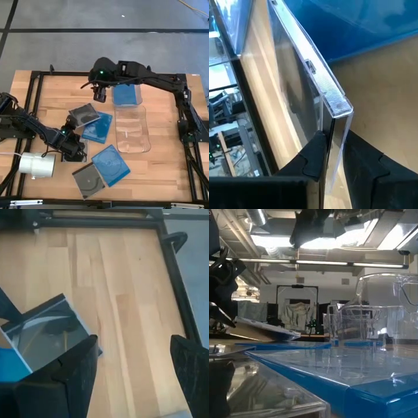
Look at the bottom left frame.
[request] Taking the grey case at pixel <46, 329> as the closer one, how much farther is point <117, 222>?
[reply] By about 0.136 m.
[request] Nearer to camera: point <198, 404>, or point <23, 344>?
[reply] Point <198, 404> is closest.
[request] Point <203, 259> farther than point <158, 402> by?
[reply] 1.265 m, approximately.
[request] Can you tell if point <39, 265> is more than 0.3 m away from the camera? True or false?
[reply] true
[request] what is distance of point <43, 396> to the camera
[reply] That's 0.048 m.
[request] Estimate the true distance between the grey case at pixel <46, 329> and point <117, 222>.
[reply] I'd say 0.324 m.
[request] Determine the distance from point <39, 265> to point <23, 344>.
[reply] It's about 0.177 m.
